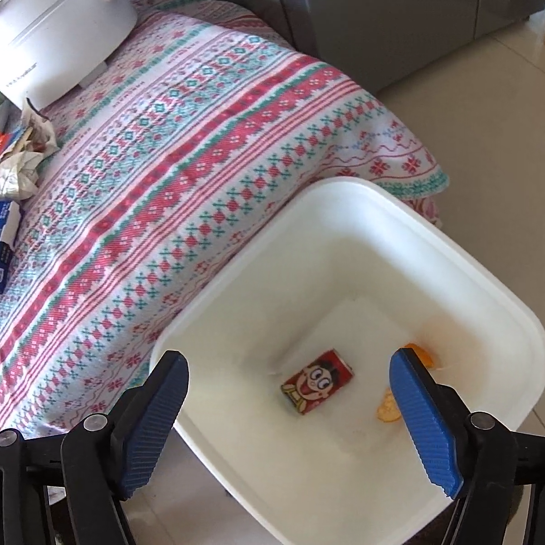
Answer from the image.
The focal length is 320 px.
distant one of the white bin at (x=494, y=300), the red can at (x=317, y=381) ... the red can
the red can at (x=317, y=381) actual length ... 0.08 metres
